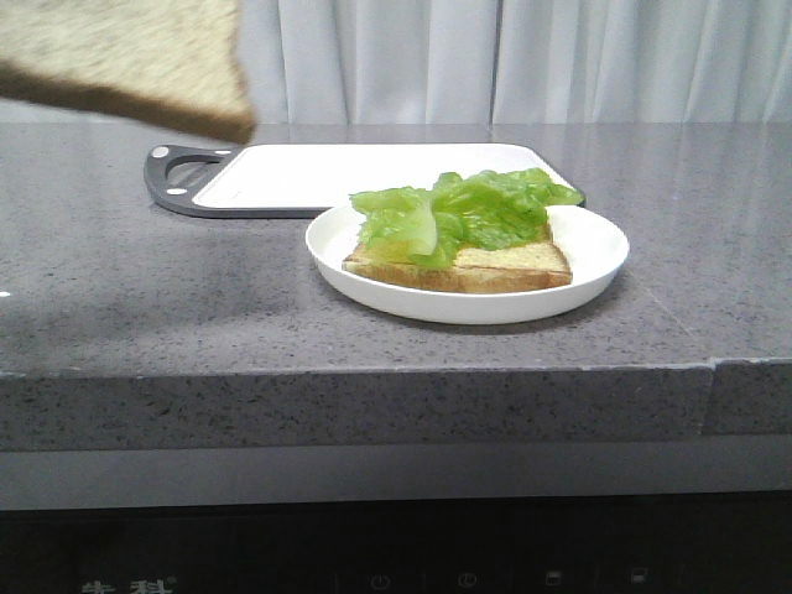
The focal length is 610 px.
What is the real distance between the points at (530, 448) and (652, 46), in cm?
75.8
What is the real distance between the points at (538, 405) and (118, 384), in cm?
18.2
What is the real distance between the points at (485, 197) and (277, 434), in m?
0.170
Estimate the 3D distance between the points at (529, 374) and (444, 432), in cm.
4.6
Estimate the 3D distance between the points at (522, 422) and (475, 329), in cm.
4.7
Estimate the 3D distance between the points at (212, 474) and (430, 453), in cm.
10.9
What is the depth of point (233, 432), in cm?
27.0
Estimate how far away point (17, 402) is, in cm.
26.2
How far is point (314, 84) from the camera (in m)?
0.816
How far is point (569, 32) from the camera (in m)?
0.827
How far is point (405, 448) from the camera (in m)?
0.302
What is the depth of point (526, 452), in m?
0.305
